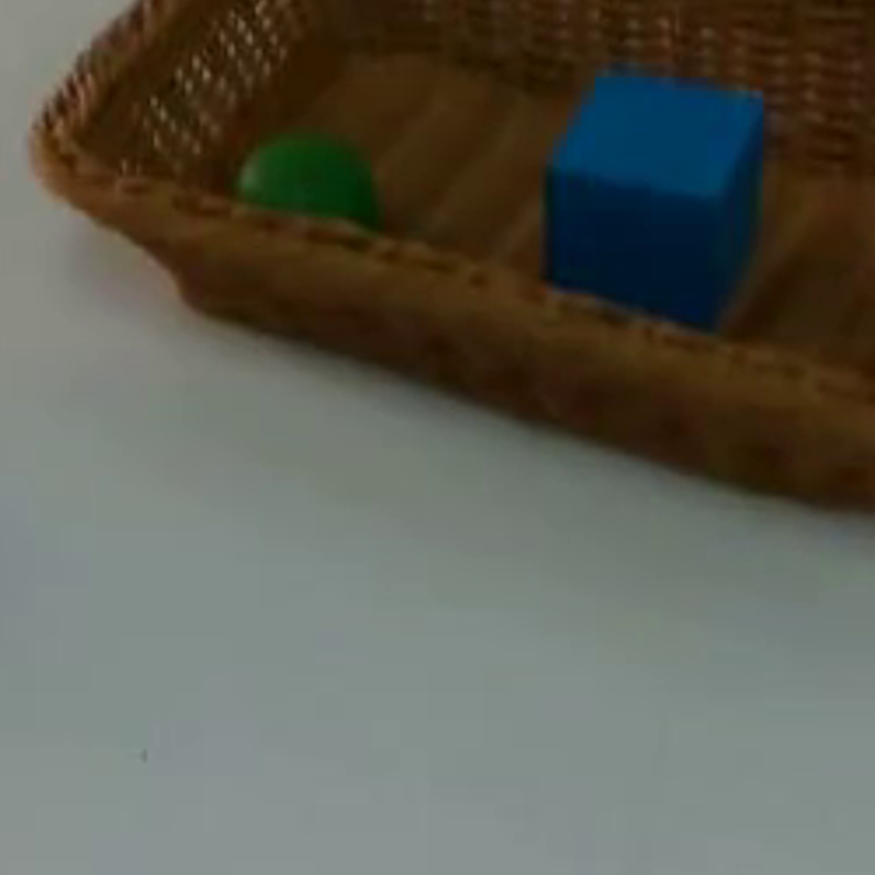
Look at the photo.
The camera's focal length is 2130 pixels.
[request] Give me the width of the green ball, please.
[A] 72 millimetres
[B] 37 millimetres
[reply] B
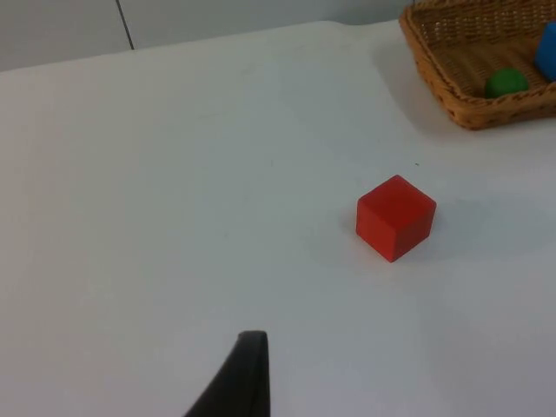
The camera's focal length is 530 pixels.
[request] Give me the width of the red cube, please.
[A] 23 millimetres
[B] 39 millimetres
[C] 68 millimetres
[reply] C
